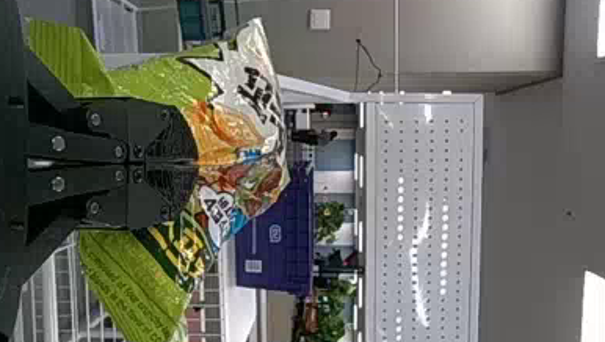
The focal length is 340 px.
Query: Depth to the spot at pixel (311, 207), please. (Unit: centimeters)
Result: 145.4 centimeters
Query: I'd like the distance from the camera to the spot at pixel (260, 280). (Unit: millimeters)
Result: 1481 millimeters
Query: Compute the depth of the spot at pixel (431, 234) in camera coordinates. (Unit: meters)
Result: 0.569 meters
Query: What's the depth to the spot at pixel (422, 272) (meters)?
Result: 0.576 meters
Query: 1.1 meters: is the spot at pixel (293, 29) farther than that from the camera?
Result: yes
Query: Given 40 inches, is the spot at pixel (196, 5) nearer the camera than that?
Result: no
